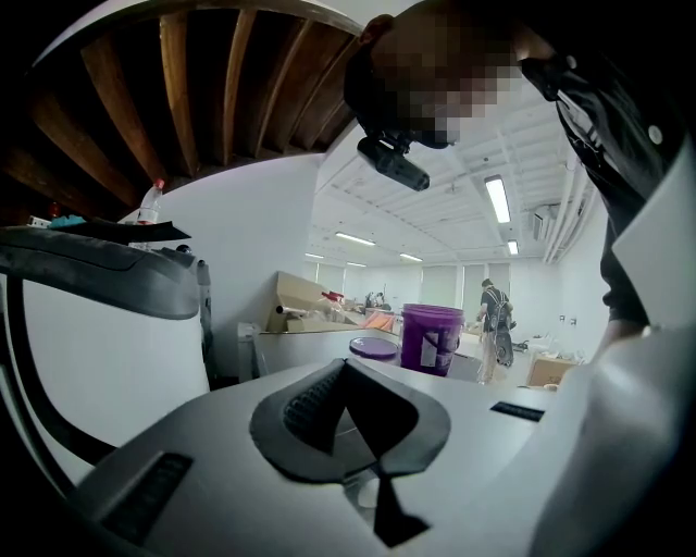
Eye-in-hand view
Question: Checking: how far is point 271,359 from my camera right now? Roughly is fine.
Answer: approx. 0.4 m

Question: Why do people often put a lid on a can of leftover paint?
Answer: A lid keeps the paint from drying out.

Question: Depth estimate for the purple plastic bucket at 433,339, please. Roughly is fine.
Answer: approx. 0.3 m

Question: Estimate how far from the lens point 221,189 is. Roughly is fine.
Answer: approx. 1.1 m

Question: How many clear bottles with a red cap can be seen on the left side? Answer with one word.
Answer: One

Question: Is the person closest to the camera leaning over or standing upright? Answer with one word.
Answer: Leaning

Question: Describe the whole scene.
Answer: A wide-angle view shows a bright white room with long ceiling lights and the underside of a wooden structure at the upper left. A person in dark clothes with a device on their head bends over near the camera, and another person stands farther back. A purple bucket sits in the middle, with a cluttered work area behind it.

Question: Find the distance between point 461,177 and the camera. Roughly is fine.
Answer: approx. 1.4 m

